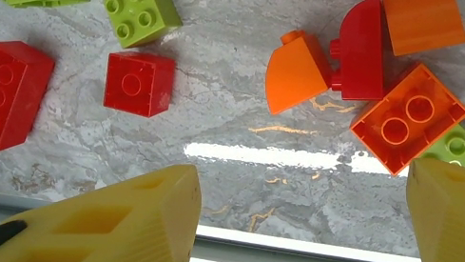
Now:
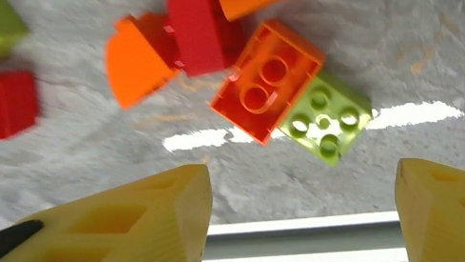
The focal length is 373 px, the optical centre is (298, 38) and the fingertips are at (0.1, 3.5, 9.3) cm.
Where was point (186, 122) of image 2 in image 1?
[307, 137]
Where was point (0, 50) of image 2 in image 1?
[152, 36]
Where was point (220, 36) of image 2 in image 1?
[383, 68]
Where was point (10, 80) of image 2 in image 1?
[160, 64]
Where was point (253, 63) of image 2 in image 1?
[401, 98]
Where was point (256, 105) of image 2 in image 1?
[394, 137]
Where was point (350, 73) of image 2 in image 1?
out of view
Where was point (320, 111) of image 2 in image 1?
[455, 157]
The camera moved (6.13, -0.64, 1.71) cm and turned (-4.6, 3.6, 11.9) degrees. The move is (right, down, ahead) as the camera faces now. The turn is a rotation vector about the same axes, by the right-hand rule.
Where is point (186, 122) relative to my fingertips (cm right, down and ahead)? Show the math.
Same point in image 1: (307, 137)
Lens distortion: small
Corrected for the turn = (307, 137) rotated by (4.6, -3.6, -11.9) degrees = (301, 104)
Parallax in x = 301 - 186 = 115 px
Pixels from centre = 301 - 298 = 3 px
Depth = (focal length * move right - pixels from centre * move ahead) / parallax = (373 * 6.13 - 3 * 1.71) / 115 = (2286.49 - 5.13) / 115 = 2281.36 / 115 = 19.8 cm
Right of the camera = (x - centre x) * depth / focal length = (186 - 298) * 19.8 / 373 = -5.9 cm
Down from the camera = (y - centre y) * depth / focal length = (122 - 38) * 19.8 / 373 = 4.5 cm
Offset = (right, down, depth) - fingertips = (-5.9, 4.5, 19.8) - (0.1, 3.5, 9.3) = (-6.0, 1.0, 10.5) cm
Between the fingers? no
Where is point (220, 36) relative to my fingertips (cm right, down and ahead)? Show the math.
Same point in image 1: (383, 68)
Lens distortion: small
Corrected for the turn = (383, 68) rotated by (4.6, -3.6, -11.9) degrees = (360, 23)
Parallax in x = 360 - 220 = 140 px
Pixels from centre = 360 - 298 = 62 px
Depth = (focal length * move right - pixels from centre * move ahead) / parallax = (373 * 6.13 - 62 * 1.71) / 140 = (2286.49 - 106.02) / 140 = 2180.47 / 140 = 15.6 cm
Right of the camera = (x - centre x) * depth / focal length = (220 - 298) * 15.6 / 373 = -3.3 cm
Down from the camera = (y - centre y) * depth / focal length = (36 - 38) * 15.6 / 373 = -0.1 cm
Offset = (right, down, depth) - fingertips = (-3.3, -0.1, 15.6) - (0.1, 3.5, 9.3) = (-3.4, -3.6, 6.3) cm
Between the fingers? no
